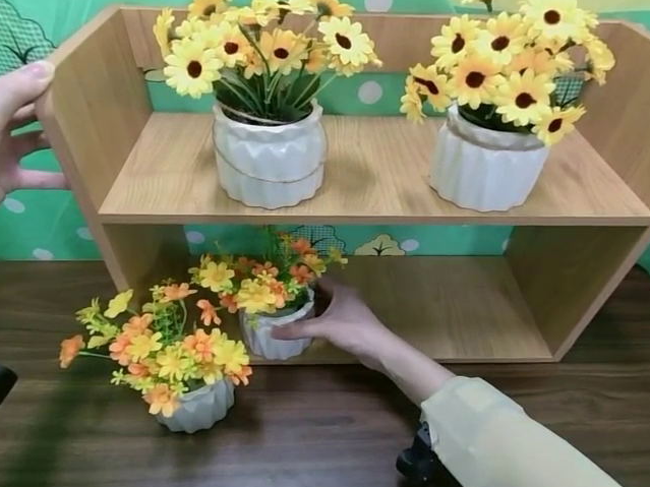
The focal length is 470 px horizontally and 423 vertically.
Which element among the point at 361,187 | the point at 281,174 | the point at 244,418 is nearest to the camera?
the point at 281,174

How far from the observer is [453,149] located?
0.384 metres

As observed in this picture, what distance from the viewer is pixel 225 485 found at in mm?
469

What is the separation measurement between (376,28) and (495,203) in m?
0.221

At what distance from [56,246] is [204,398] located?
38.5 centimetres

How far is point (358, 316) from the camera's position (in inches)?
19.76

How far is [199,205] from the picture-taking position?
0.403 meters

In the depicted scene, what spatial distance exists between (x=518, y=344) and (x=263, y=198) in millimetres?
401

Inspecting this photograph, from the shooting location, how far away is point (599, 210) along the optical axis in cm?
41.8

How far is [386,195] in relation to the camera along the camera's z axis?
0.423 meters

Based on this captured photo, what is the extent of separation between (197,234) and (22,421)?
31.8cm

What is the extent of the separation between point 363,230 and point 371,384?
9.81 inches

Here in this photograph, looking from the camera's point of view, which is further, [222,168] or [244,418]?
[244,418]

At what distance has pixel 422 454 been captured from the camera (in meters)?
0.420

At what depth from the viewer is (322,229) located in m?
0.689

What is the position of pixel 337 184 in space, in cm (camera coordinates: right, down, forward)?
(1.1, -6.1, 43.6)

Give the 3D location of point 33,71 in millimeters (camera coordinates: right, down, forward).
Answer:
(-191, -125, 317)

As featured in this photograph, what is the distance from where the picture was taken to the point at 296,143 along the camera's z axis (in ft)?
1.191

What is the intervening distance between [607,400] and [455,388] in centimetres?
25.6

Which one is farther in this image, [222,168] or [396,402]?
[396,402]

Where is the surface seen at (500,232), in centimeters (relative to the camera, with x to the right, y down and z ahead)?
(26.4, -1.9, 71.0)

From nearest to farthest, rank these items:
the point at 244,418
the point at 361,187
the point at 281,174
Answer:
1. the point at 281,174
2. the point at 361,187
3. the point at 244,418
